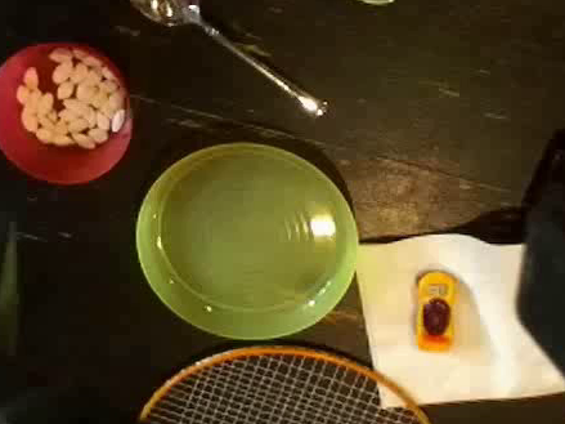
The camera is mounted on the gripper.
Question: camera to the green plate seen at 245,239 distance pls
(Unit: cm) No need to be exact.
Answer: I'd say 84 centimeters.

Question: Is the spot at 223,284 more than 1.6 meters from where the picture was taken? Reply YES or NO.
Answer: NO

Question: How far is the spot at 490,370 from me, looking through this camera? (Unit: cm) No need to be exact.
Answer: It's 88 centimeters away.

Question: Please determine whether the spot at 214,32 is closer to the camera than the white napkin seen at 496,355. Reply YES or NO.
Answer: YES

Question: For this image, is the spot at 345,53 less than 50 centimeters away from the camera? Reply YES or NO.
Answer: NO

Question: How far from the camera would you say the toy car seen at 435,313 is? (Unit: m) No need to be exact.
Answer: Somewhere near 0.86 meters.

